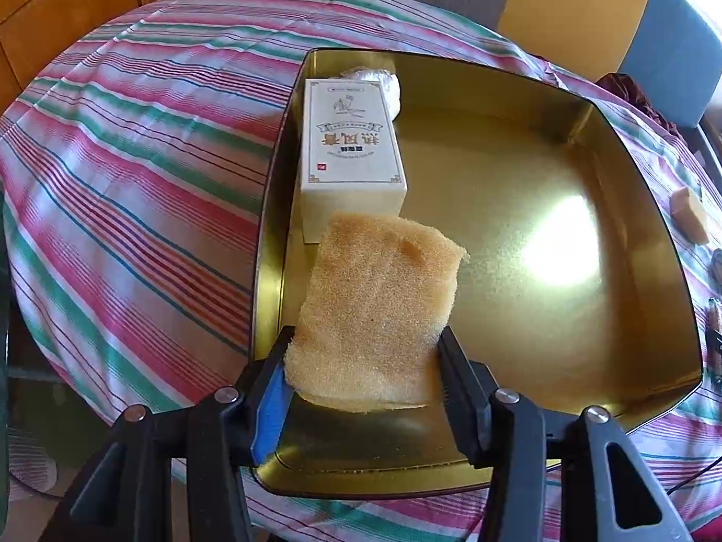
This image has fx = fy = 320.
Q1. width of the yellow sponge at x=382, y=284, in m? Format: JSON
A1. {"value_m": 0.050}

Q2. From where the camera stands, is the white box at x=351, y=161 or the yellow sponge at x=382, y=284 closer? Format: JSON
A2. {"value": "yellow sponge"}

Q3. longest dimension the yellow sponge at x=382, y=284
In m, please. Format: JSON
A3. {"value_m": 0.071}

